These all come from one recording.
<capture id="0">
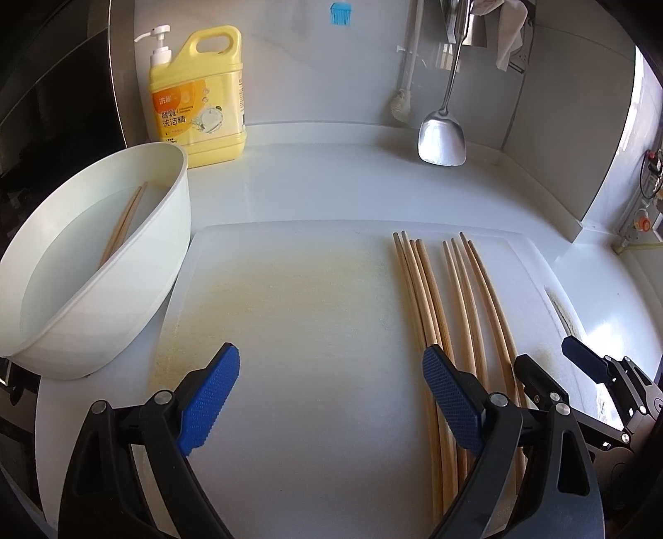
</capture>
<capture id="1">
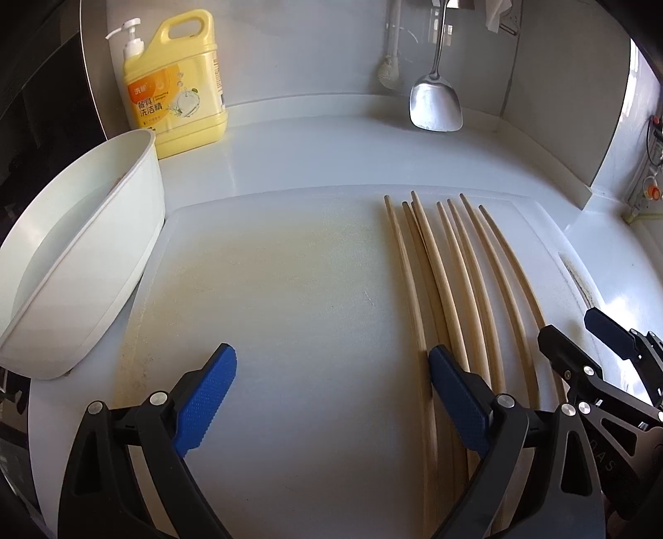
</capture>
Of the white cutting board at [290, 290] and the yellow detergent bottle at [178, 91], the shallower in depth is the white cutting board.
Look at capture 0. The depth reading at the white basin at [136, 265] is 121 mm.
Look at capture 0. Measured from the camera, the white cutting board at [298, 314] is 167 mm away.
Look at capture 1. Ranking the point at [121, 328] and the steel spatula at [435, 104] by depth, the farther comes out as the steel spatula at [435, 104].
